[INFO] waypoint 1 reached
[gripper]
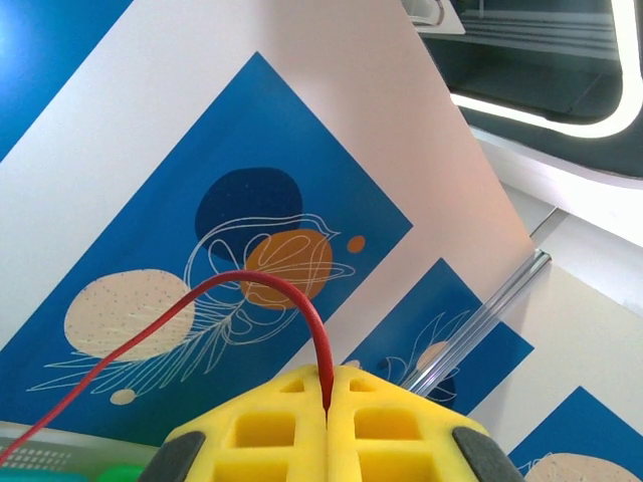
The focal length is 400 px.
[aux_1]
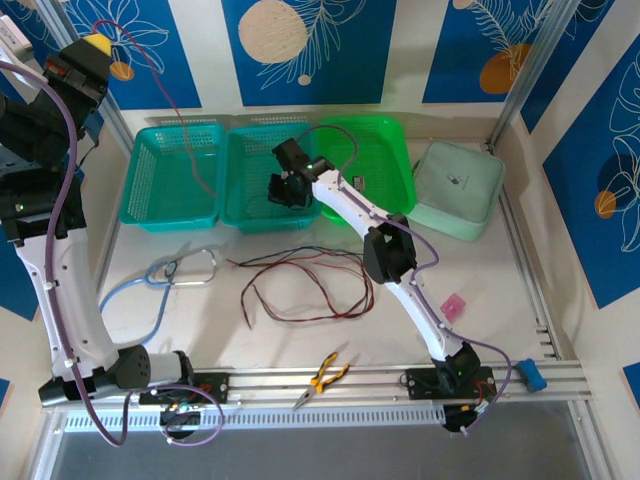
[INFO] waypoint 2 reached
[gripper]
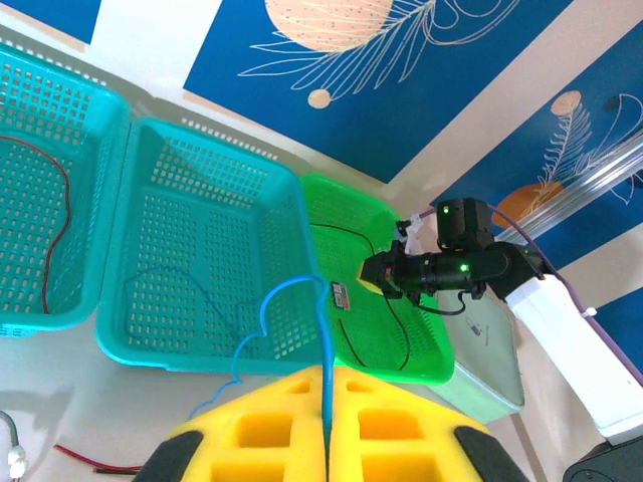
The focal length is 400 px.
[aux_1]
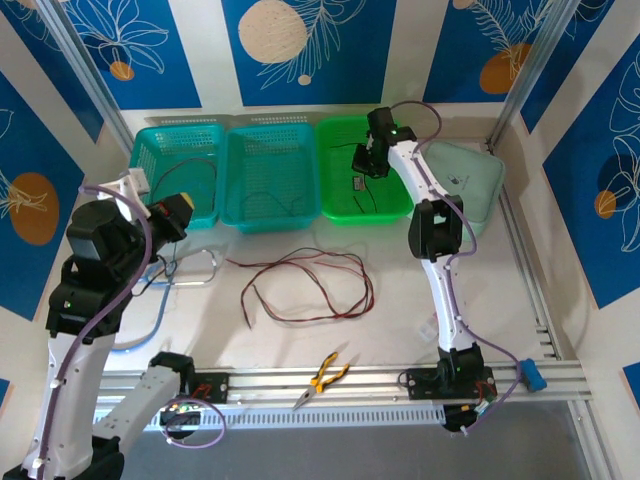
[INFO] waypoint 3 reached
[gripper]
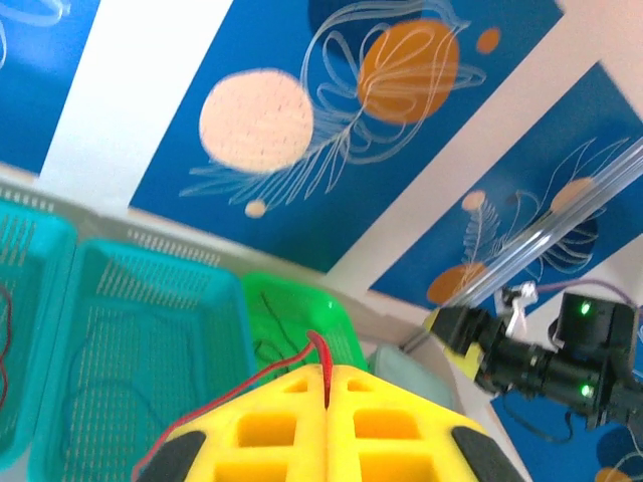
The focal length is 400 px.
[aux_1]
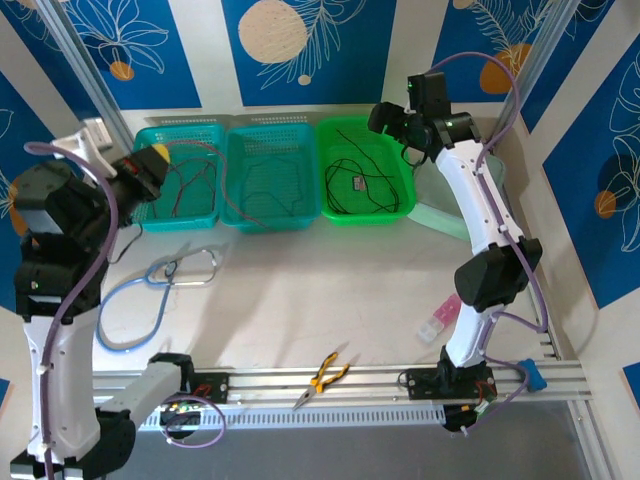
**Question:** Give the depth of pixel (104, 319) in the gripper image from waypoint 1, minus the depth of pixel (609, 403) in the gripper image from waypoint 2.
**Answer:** 14.7 cm

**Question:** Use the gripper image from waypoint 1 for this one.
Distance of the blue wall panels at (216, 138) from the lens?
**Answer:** 49.9 cm

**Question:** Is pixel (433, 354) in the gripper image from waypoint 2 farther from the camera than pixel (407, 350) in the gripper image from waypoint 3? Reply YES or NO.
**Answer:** NO

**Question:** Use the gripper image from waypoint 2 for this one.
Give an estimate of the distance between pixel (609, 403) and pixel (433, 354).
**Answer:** 26.5 cm

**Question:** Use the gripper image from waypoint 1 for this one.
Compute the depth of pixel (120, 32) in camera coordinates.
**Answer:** 40.4 cm

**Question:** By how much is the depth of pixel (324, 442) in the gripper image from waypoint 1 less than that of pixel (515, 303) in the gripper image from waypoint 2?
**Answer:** 41.3 cm

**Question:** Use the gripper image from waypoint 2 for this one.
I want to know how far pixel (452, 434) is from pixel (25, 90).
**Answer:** 61.8 cm

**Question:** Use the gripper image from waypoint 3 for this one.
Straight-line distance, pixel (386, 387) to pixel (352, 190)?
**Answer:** 65.2 cm

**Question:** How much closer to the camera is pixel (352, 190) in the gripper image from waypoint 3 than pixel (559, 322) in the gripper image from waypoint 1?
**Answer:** 16.4 cm

